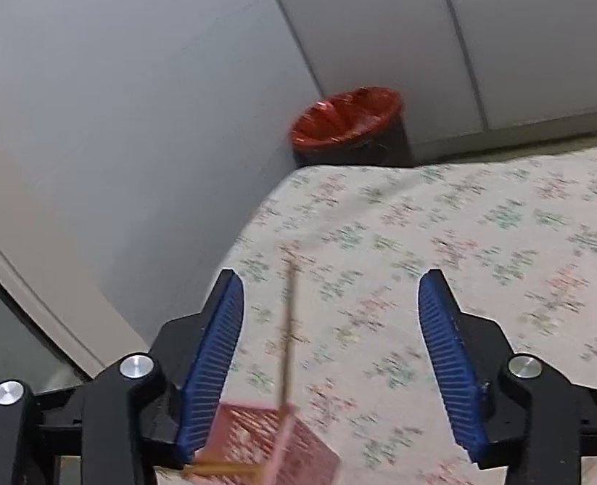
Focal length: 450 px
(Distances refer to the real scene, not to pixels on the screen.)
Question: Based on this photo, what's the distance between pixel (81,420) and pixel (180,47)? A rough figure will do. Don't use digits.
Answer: seventy-seven centimetres

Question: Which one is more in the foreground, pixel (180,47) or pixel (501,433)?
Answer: pixel (501,433)

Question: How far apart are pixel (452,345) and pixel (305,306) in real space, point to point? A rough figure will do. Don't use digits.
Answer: forty-three centimetres

